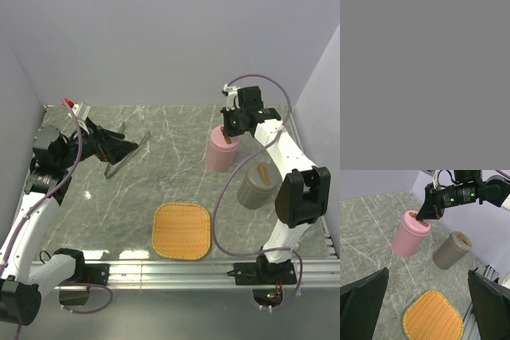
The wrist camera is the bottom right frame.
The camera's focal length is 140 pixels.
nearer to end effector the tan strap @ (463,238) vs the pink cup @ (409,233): the pink cup
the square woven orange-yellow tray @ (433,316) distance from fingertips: 15.4 in
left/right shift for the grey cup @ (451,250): right by 3.0 in
